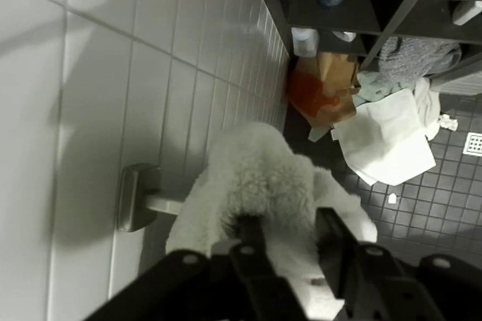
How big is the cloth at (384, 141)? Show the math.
Actual size ~ 30.3 cm
Opposite edges: (370, 103), (400, 183)
Apparent size = sqrt((400 - 370)**2 + (183 - 103)**2) = 85 px
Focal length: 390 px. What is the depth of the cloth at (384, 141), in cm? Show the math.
Distance from the camera = focal length * actual size / apparent size = 390 * 30.3 / 85 = 139.0 cm
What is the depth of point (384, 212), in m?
1.481
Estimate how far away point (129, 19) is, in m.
0.270
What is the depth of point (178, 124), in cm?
39.6
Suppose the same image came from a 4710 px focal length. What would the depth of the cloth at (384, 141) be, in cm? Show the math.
Distance from the camera = focal length * actual size / apparent size = 4710 * 30.3 / 85 = 1679.0 cm
